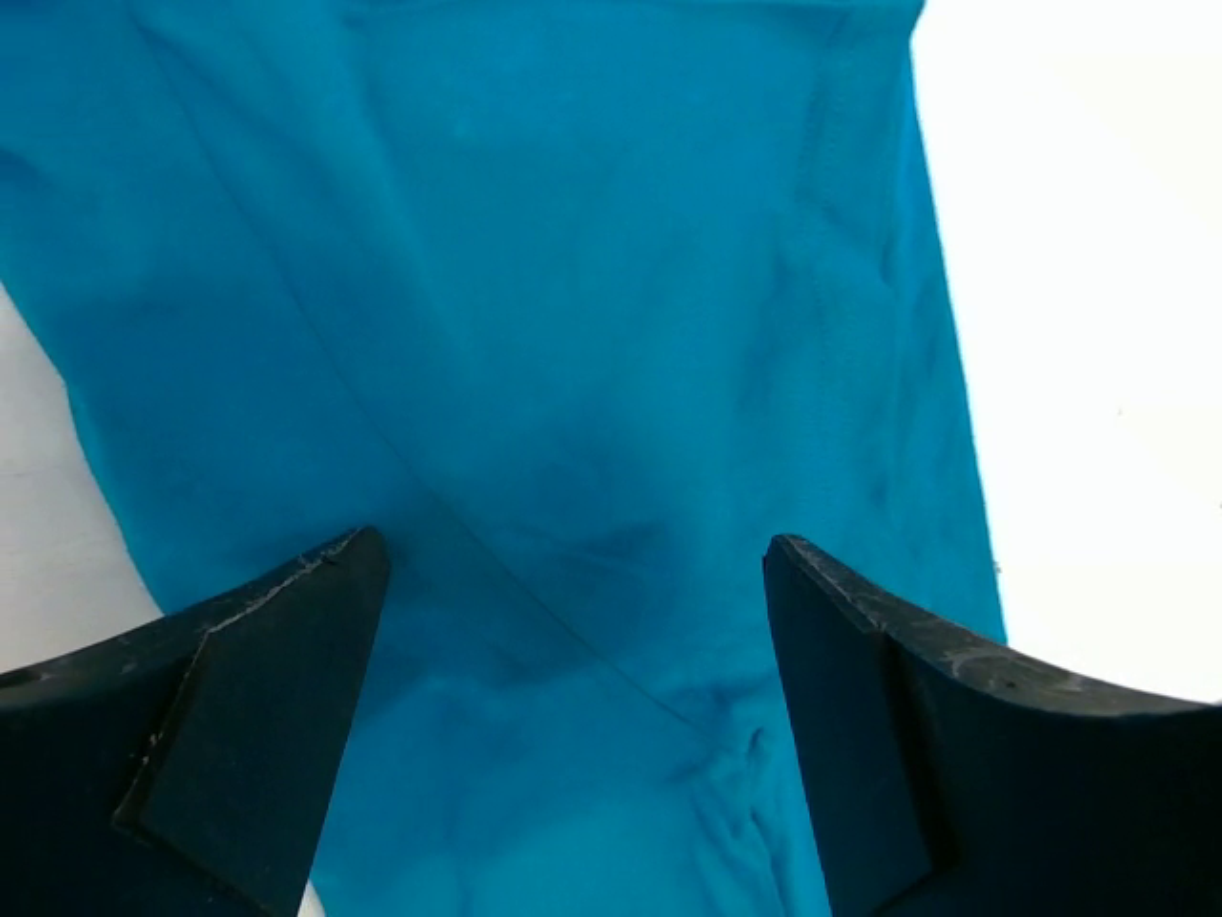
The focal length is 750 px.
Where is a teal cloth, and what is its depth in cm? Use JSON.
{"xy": [558, 291], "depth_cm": 17.3}
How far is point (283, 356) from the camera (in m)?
0.16
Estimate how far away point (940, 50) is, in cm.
21.3
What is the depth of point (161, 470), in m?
0.15
